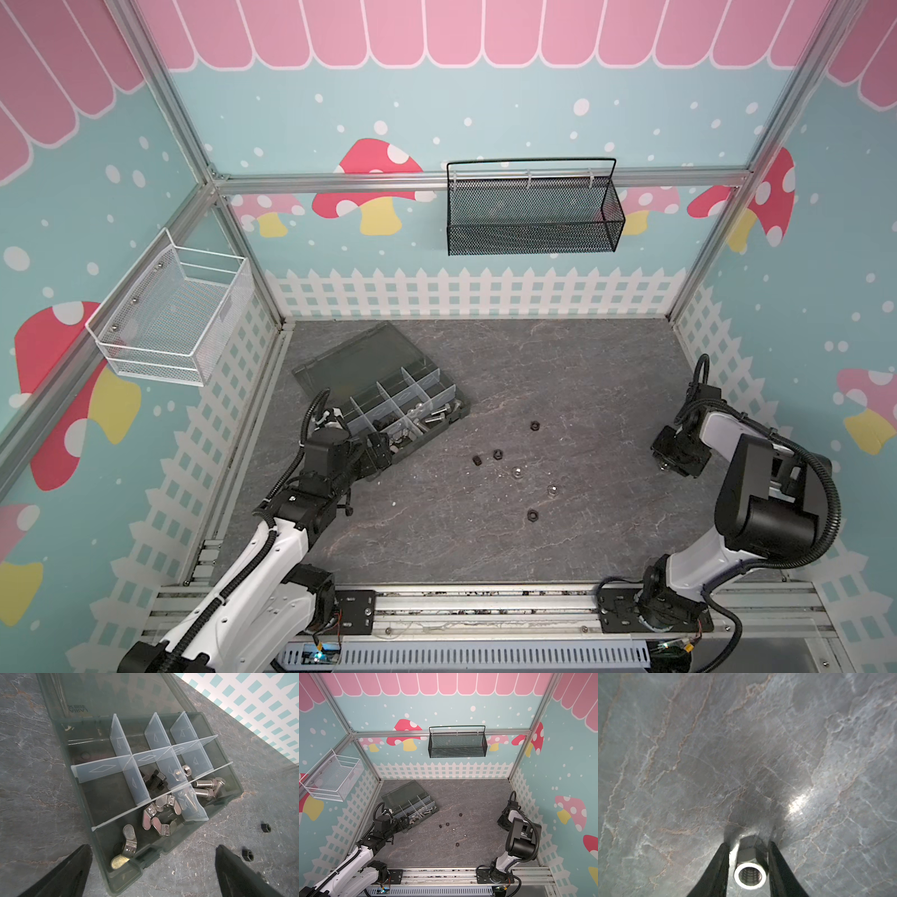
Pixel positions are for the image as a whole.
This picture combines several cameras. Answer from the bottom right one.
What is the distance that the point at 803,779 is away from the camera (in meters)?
0.082

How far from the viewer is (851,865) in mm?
99

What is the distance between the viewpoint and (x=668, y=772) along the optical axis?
8.6 centimetres

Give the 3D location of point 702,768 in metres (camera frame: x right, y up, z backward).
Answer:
(-0.030, 0.010, -0.084)

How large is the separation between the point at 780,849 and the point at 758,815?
0.032m

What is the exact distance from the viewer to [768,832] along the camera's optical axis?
0.095 metres

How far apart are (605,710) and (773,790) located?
4.62 inches

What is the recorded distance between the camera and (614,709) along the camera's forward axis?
77mm

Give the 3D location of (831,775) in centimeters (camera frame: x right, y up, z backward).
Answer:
(5.4, 0.6, -8.1)

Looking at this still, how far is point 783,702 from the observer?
0.232 feet

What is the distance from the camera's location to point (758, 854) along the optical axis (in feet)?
0.306

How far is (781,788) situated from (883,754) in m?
0.064

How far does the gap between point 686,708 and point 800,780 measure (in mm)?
84

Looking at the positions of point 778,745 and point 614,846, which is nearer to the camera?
point 778,745

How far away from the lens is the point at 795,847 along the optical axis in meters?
0.097

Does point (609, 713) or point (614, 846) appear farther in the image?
point (614, 846)
